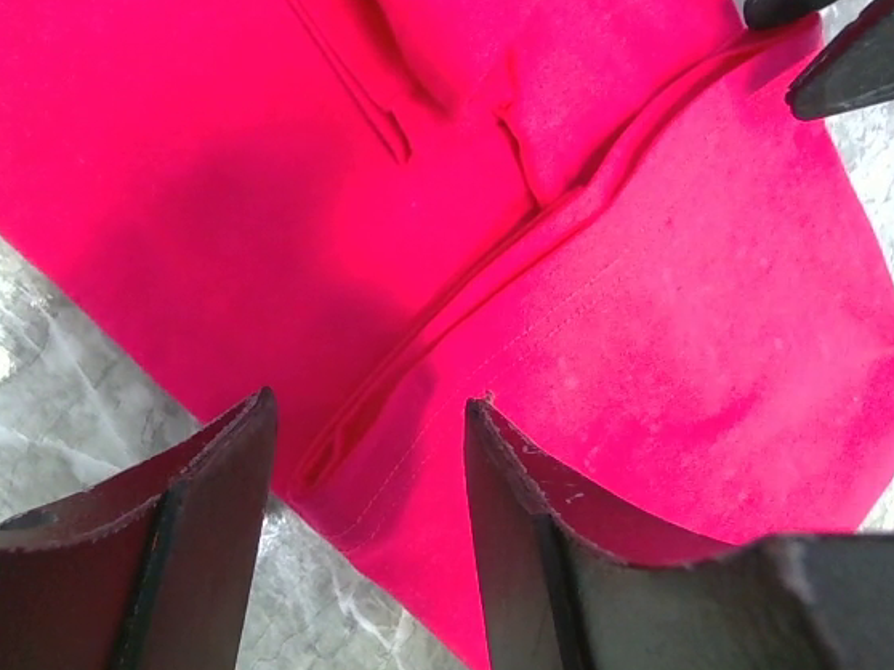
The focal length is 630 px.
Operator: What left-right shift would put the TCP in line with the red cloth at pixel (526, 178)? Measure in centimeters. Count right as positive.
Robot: +4
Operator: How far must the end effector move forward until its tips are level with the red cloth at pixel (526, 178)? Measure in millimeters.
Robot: 66
